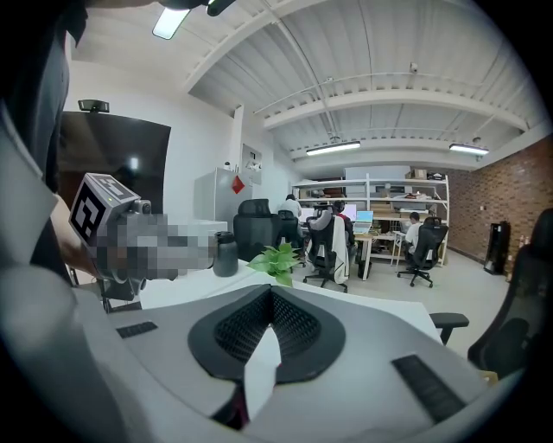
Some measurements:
(1) Based on this photo, what's the distance between point [282, 154] and point [366, 208]? Report lengths in meters.
Solution: 2.3m
(2) Based on this photo, what's the distance between point [345, 106] and point [365, 228]? Report lengths in meters.
Solution: 2.0m
(3) Based on this photo, what's the distance between point [206, 113] and point [359, 252]? Report lengths in meters.
Solution: 3.7m
(4) I'd like the distance from the camera to point [282, 154]. Report lengths in meters.
Solution: 3.0m
(5) Is point [365, 228] farther from the camera than point [345, 106], or is it the other way around?
Solution: Point [365, 228]
(6) Taking 0.9m as the threshold, is point [206, 113] beyond it from the camera? Yes or no?
Solution: Yes
(7) As seen in the photo, which lies farther from the camera: point [366, 208] or point [346, 116]?
Solution: Point [366, 208]
